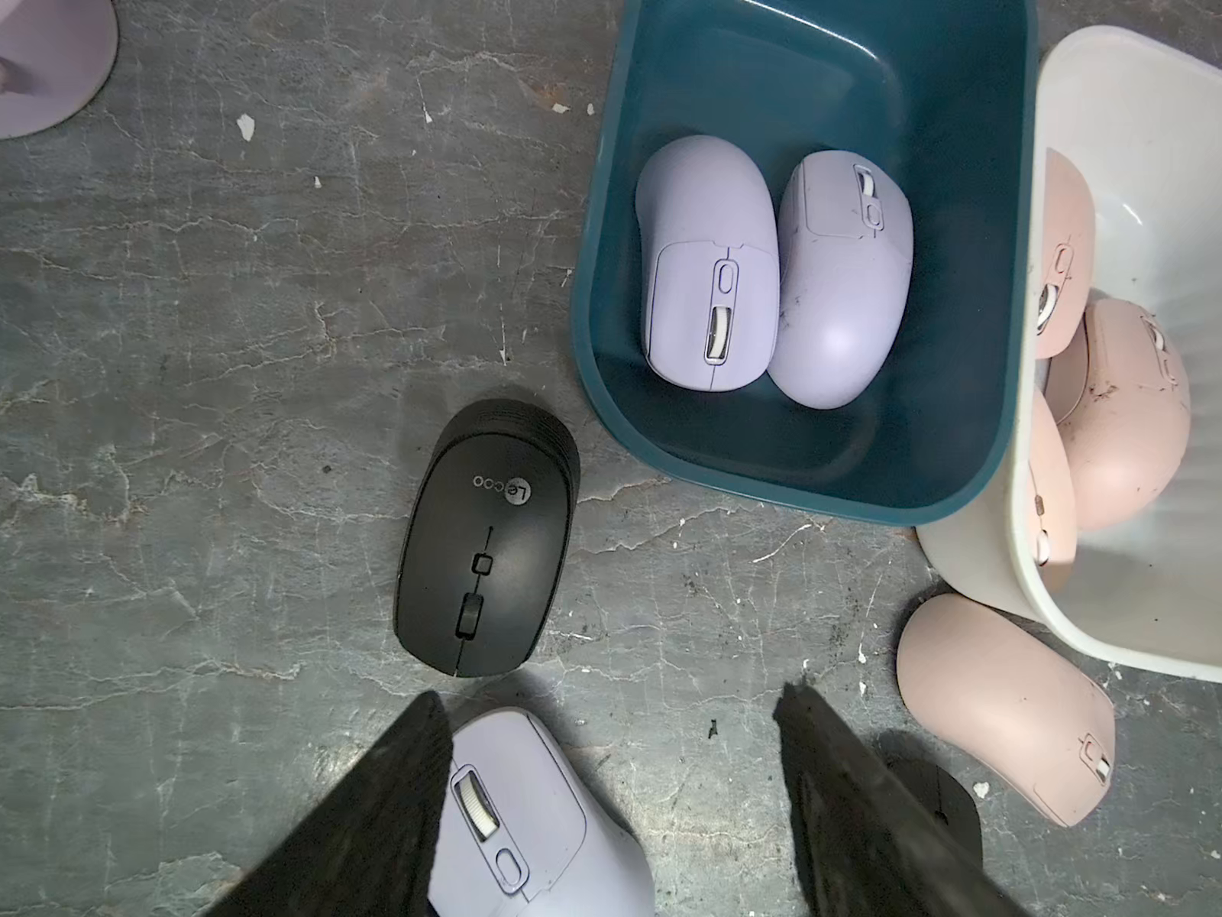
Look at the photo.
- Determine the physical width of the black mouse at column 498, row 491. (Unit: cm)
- 5.7 cm
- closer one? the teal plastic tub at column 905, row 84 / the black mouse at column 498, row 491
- the black mouse
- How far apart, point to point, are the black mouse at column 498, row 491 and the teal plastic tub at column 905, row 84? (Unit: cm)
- 27.7 cm
